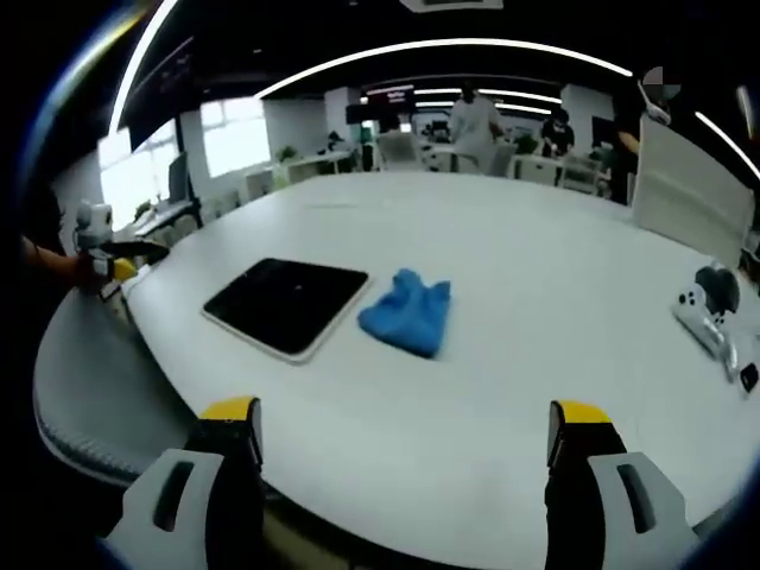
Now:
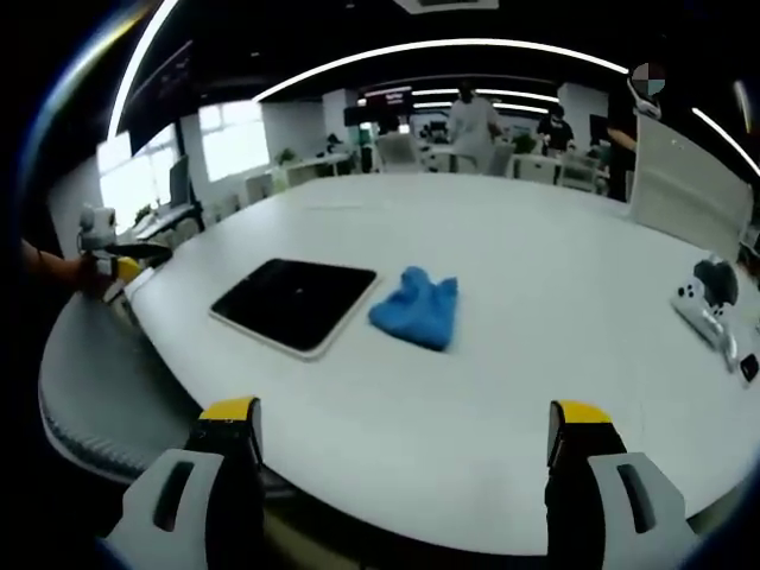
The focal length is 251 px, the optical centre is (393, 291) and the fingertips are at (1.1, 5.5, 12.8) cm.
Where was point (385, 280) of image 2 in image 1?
[376, 283]
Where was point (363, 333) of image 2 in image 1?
[353, 336]
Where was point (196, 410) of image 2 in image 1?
[188, 413]
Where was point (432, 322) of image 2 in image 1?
[423, 327]
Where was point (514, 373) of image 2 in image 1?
[507, 381]
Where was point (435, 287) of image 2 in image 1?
[427, 291]
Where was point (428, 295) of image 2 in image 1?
[419, 299]
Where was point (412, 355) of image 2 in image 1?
[402, 361]
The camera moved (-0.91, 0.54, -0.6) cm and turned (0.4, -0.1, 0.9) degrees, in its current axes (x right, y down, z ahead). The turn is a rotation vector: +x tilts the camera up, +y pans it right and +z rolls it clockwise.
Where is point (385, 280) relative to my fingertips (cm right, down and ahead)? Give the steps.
Same point in image 1: (376, 283)
Lens distortion: small
Corrected for the turn = (376, 283) rotated by (-0.4, 0.1, -0.9) degrees = (376, 285)
Shift in x = 376 - 385 = -9 px, too small to triangulate
Depth by eye ~ 33.8 cm
Right of the camera = (x - centre x) * depth / focal length = (385 - 393) * 33.8 / 251 = -1.1 cm
Down from the camera = (y - centre y) * depth / focal length = (280 - 291) * 33.8 / 251 = -1.5 cm
From the fingertips = (right, down, depth) - fingertips = (-1.1, -1.5, 33.8) - (1.1, 5.5, 12.8) = (-2.2, -7.0, 21.0) cm
Would the fingertips close on that exact spot? no
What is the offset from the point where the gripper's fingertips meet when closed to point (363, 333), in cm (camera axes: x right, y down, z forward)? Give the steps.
Same point in image 1: (353, 336)
Lens distortion: small
Corrected for the turn = (353, 336) rotated by (-0.4, 0.1, -0.9) degrees = (354, 338)
Shift in x = 354 - 363 = -9 px, too small to triangulate
Depth by eye ~ 26.0 cm
Right of the camera = (x - centre x) * depth / focal length = (363 - 393) * 26.0 / 251 = -3.1 cm
Down from the camera = (y - centre y) * depth / focal length = (333 - 291) * 26.0 / 251 = 4.4 cm
From the fingertips = (right, down, depth) - fingertips = (-3.1, 4.4, 26.0) - (1.1, 5.5, 12.8) = (-4.2, -1.1, 13.2) cm
Would the fingertips close on that exact spot? no
